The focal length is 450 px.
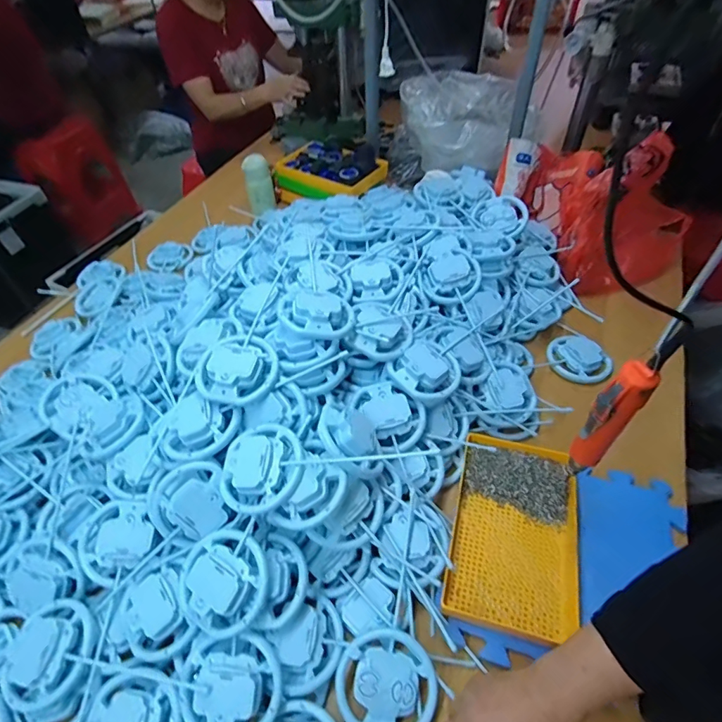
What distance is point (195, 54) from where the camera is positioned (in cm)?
164.7

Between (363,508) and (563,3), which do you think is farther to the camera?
(563,3)

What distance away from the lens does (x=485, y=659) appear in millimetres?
509

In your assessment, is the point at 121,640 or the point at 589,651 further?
the point at 121,640

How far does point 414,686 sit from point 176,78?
6.632 ft

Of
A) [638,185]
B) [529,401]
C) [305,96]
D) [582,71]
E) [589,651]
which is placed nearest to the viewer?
[589,651]

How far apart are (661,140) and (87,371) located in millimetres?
1094

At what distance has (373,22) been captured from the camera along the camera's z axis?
0.967 meters

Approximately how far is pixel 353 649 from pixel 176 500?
10.11 inches

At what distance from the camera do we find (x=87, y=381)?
69.0 centimetres

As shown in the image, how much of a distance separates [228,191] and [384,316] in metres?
0.921

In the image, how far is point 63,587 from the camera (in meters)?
0.530

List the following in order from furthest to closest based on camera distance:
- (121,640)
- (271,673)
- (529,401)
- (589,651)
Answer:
(529,401), (121,640), (271,673), (589,651)

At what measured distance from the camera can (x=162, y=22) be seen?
1620 millimetres

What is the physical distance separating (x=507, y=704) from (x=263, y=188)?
3.687ft

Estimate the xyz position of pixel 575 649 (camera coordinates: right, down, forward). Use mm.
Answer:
(192, 259, 401)

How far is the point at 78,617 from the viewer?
497 millimetres

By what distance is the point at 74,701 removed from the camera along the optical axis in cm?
47.1

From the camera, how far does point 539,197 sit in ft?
3.550

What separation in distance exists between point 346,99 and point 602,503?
1.451 meters

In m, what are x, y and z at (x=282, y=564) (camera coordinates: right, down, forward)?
(-0.089, 0.230, 0.495)

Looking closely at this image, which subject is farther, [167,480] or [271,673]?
[167,480]

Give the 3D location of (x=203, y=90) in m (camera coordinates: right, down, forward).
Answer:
(-0.555, -0.943, 1.589)
